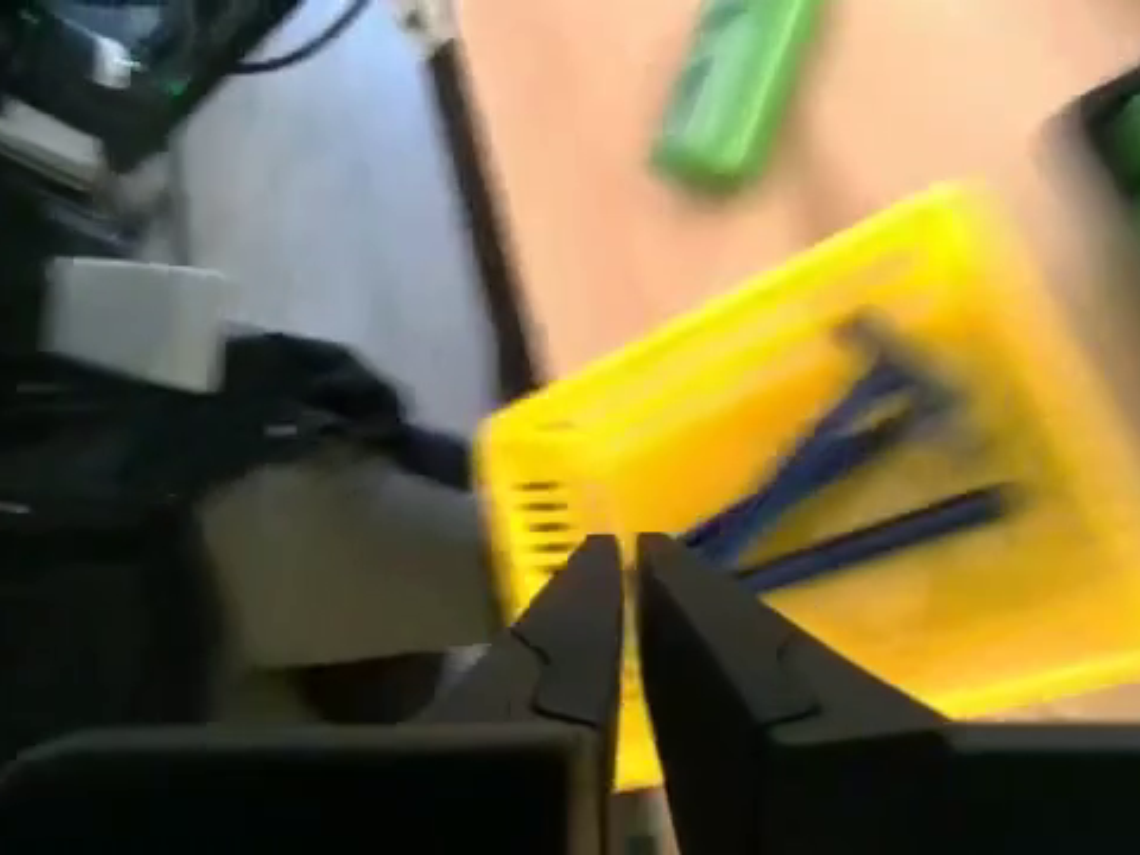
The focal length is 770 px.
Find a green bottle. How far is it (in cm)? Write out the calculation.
Location: (735, 81)
Endpoints: (684, 67), (787, 103)
Size in the image = sqrt((787 - 684)^2 + (103 - 67)^2) = 109 px
Real size ≈ 3.4 cm
Depth = focal length * real size / size in the image = 770 * 3.4 / 109 = 24.0 cm
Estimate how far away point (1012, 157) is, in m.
0.207
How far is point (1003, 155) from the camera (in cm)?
20.8
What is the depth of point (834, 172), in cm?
23.6
